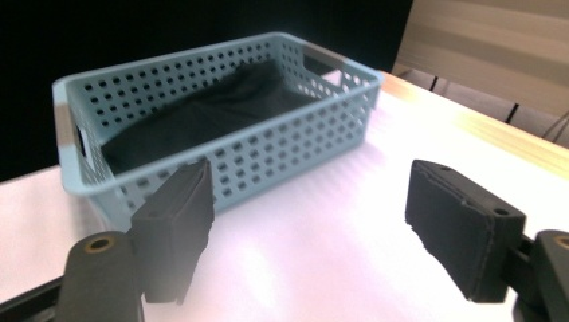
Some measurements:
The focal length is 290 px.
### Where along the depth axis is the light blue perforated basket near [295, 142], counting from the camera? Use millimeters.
From where the picture was taken, the light blue perforated basket near [295, 142] is about 264 mm away.

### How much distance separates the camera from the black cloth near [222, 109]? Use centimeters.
The black cloth near [222, 109] is at a depth of 37.8 cm.

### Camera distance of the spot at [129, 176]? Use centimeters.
Along the camera's viewing axis, the spot at [129, 176] is 19.3 cm out.

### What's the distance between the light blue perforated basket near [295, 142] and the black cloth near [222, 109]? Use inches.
The 3D distance between the light blue perforated basket near [295, 142] and the black cloth near [222, 109] comes to 6.1 in.

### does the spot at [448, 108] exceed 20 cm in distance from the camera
yes

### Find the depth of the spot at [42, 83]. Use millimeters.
The distance between the lens and the spot at [42, 83] is 587 mm.

